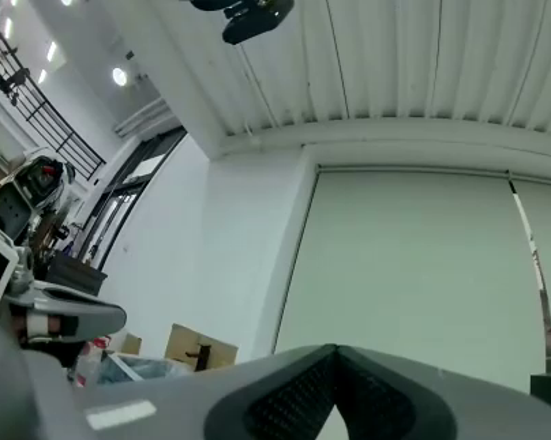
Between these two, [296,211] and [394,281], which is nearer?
[394,281]

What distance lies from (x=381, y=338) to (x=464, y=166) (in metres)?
1.558

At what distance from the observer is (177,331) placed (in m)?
1.301

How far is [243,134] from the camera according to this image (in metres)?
2.266

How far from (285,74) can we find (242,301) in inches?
68.79

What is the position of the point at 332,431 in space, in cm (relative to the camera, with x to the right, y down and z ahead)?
(21.8, 112.4, 74.2)

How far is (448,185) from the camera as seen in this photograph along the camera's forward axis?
1243 mm

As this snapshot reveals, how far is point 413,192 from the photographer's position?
52.71 inches

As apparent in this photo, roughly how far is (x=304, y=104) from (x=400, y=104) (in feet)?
2.710

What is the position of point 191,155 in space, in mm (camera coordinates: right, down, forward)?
(-1144, -858, 2817)

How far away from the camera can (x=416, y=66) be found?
1103 millimetres

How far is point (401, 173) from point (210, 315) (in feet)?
5.882

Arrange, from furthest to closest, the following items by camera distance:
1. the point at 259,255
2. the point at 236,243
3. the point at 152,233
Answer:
the point at 152,233 → the point at 236,243 → the point at 259,255

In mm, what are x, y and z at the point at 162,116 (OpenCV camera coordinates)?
(-2910, -2583, 4990)

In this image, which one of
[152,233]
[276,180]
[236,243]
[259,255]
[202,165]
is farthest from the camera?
[202,165]

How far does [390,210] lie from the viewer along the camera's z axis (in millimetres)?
1343

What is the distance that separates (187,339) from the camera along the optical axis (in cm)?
123.0

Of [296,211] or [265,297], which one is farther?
[296,211]

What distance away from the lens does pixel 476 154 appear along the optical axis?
1123mm

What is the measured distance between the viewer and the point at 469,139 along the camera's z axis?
1.108m

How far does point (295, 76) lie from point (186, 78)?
3.456 feet

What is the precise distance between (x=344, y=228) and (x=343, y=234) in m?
0.058

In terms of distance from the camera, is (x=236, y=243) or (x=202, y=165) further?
(x=202, y=165)
